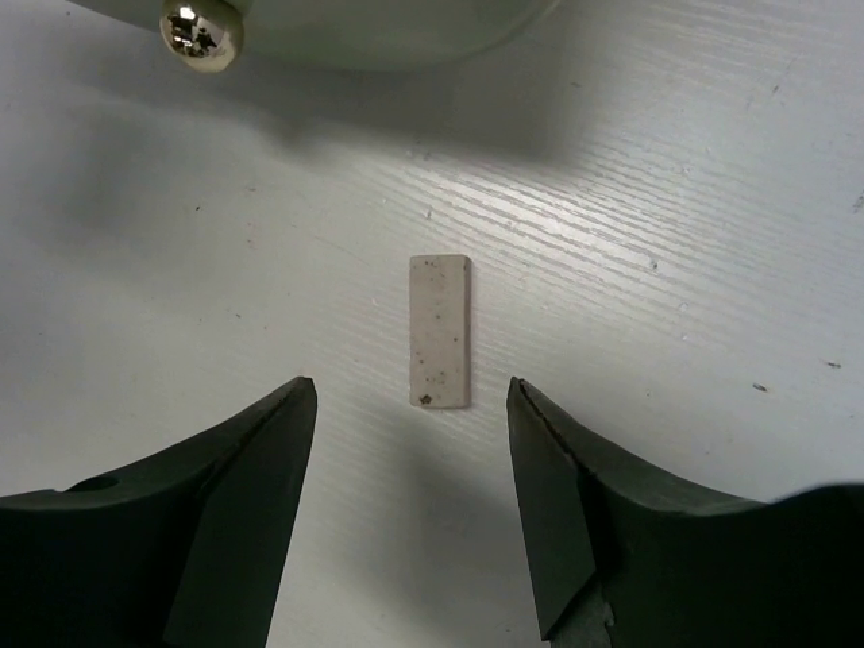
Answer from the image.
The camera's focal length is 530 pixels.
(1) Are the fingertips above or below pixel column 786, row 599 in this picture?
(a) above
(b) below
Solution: a
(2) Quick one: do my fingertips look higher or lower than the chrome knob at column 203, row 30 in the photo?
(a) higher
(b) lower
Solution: b
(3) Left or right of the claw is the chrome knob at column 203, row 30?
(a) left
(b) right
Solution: a
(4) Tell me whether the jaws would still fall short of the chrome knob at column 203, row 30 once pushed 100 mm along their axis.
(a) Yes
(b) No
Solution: b
